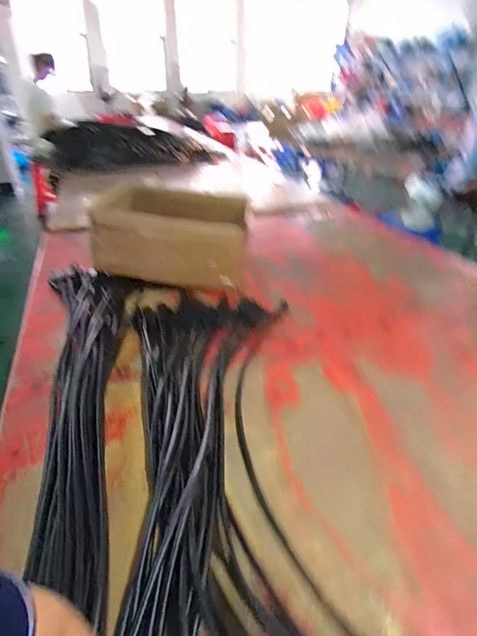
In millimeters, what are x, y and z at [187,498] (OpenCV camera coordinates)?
(-63, 225, 488)

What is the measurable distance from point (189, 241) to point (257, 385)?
0.436 m

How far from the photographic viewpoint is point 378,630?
38.3cm

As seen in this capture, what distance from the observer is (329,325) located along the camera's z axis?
0.952 m

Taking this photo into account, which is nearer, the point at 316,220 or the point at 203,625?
the point at 203,625

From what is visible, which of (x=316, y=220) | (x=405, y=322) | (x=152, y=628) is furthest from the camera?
(x=316, y=220)

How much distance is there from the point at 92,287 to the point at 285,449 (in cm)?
66.5

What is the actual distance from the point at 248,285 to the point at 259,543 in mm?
678

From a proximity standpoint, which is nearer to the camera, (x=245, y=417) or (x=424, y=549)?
(x=424, y=549)

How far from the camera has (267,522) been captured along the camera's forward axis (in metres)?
0.495

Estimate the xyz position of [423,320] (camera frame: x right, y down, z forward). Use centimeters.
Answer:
(45.5, 0.5, 96.4)

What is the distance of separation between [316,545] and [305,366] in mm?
353

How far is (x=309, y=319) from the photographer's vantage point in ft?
3.120

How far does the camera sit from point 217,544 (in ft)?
1.497

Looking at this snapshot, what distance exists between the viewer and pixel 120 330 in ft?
2.821

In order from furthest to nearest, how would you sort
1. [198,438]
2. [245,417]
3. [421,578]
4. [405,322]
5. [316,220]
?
[316,220] > [405,322] > [245,417] > [198,438] > [421,578]

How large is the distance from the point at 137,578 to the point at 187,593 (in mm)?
57

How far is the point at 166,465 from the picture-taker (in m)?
0.538

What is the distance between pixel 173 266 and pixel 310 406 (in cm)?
52.3

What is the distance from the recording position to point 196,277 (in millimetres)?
1026

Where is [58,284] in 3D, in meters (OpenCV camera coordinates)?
(-0.495, -0.092, 1.078)

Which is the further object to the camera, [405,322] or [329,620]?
[405,322]

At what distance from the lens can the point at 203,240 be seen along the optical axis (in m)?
0.974
